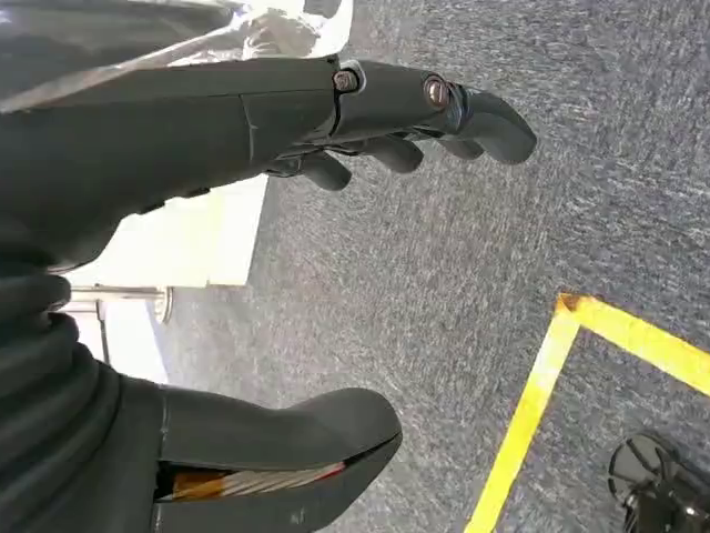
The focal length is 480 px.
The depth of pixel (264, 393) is five feet.
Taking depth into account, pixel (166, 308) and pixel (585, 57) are nine feet apart.
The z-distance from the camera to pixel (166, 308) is nine feet.
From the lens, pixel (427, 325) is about three feet away.
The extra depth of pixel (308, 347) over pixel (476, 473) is two feet.
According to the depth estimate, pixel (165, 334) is nine feet from the camera.
